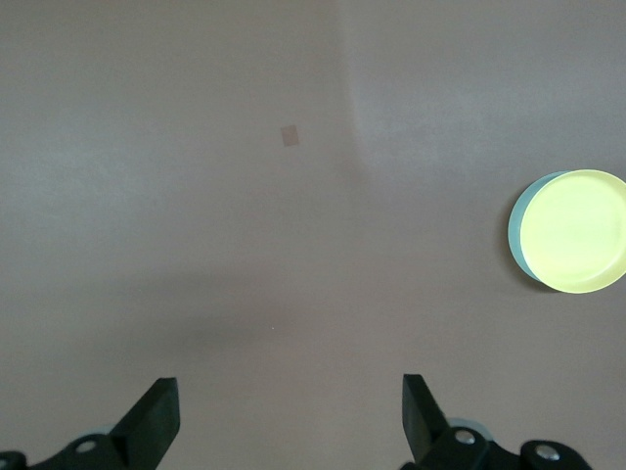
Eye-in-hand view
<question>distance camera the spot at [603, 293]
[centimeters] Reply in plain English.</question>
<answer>Measured from the camera, the spot at [603, 293] is 60.3 cm away.</answer>
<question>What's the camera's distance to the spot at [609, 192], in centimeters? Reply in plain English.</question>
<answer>The range from the camera to the spot at [609, 192] is 56.6 cm.</answer>
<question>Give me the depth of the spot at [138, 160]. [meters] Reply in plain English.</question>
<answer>The distance between the lens and the spot at [138, 160] is 0.585 m.</answer>
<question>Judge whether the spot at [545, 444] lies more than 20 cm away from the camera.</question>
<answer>no</answer>
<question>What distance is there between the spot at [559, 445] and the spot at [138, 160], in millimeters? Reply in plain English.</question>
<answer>The direct distance between the spot at [559, 445] and the spot at [138, 160] works out to 620 mm.</answer>
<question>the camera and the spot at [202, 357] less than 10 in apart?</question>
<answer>no</answer>
